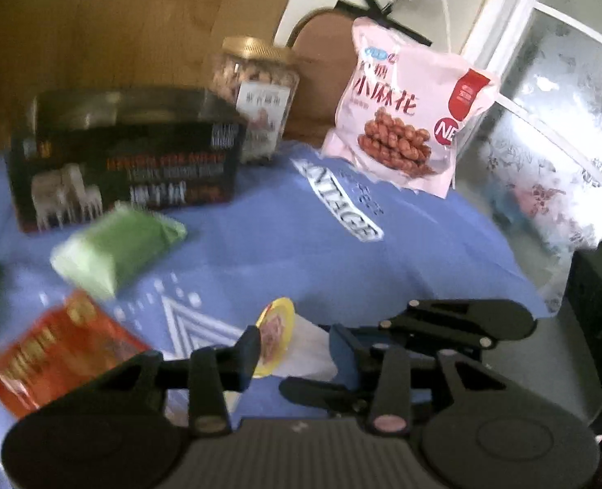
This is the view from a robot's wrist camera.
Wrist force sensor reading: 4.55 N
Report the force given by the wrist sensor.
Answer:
4.55 N
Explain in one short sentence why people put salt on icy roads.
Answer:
Salt lowers the freezing point of water, which helps the ice melt.
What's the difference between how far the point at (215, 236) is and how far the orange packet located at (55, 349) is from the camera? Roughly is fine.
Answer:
I'd say 122 mm.
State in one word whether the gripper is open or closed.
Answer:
Open
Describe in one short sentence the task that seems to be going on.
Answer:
The gripper seems to be picking up a small white item with a yellow-rimmed top.
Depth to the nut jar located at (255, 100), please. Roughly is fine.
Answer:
Roughly 307 mm.
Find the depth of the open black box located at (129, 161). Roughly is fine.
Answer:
I'd say 195 mm.
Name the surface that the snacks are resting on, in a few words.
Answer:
A table with a blue cloth
